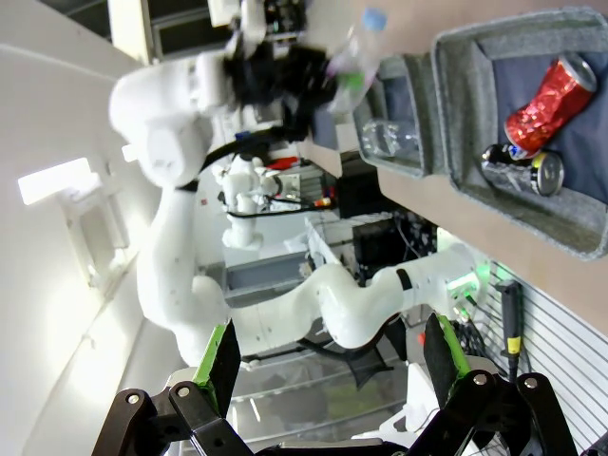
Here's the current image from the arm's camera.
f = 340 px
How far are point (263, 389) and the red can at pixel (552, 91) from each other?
406.9 centimetres

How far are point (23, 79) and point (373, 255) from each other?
304.8 centimetres

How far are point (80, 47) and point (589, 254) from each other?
380.9 centimetres

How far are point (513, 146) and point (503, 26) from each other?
15.3 centimetres

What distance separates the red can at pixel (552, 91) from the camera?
25.7 centimetres

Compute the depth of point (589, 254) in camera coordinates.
23.3 centimetres

